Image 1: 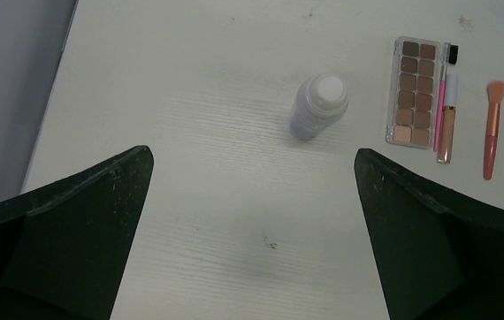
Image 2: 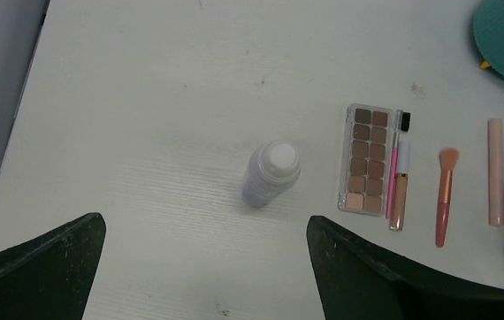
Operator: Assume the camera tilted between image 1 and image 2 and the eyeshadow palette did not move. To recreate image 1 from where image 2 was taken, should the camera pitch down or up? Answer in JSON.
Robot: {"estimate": "down"}
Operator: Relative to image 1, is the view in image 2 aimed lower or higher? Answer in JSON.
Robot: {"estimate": "higher"}
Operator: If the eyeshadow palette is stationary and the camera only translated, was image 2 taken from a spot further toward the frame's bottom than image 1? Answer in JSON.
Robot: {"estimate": "no"}
